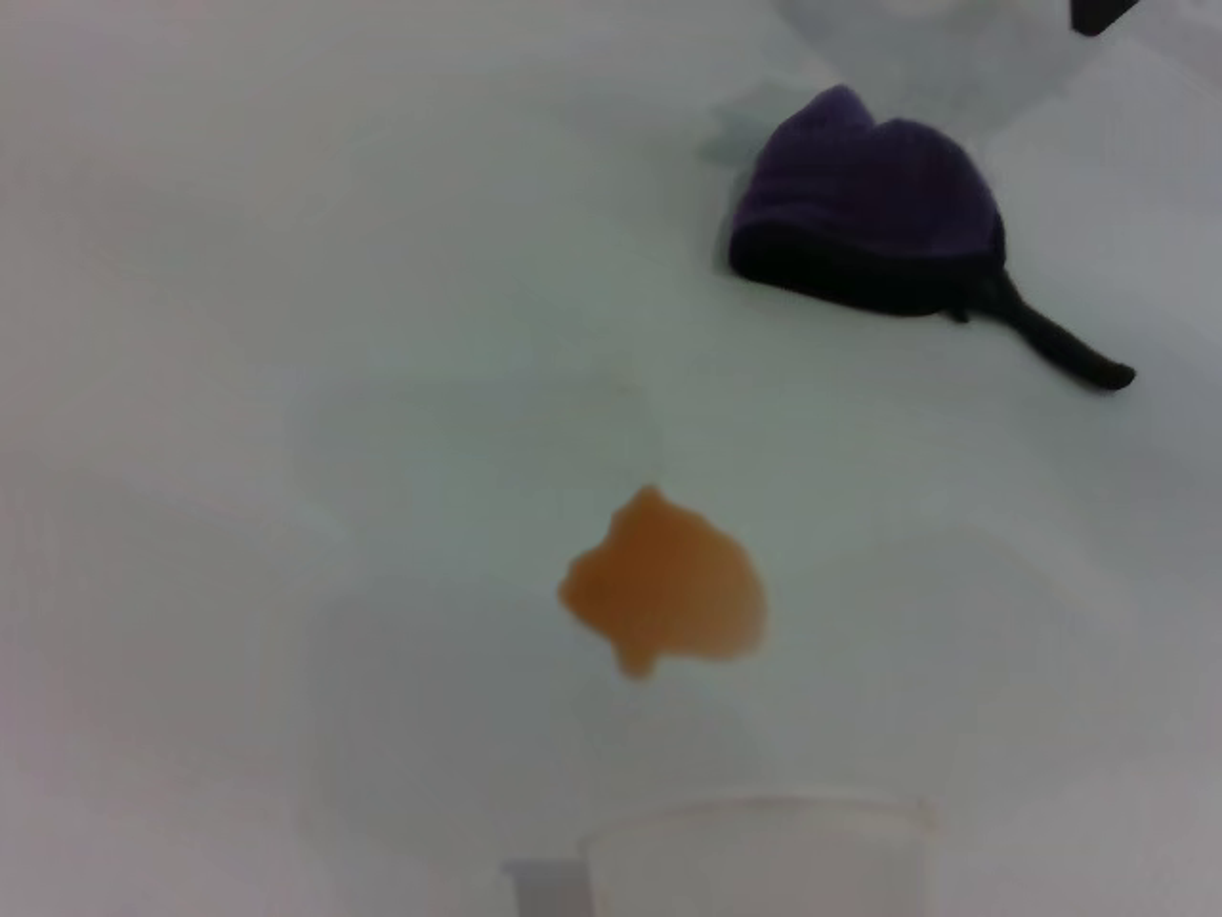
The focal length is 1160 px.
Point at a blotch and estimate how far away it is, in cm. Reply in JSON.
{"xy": [663, 583], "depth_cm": 31.1}
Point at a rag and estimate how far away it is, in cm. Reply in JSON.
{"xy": [869, 197], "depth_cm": 38.9}
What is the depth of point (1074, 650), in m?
0.328
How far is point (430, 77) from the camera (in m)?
0.418
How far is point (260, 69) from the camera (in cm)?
39.9
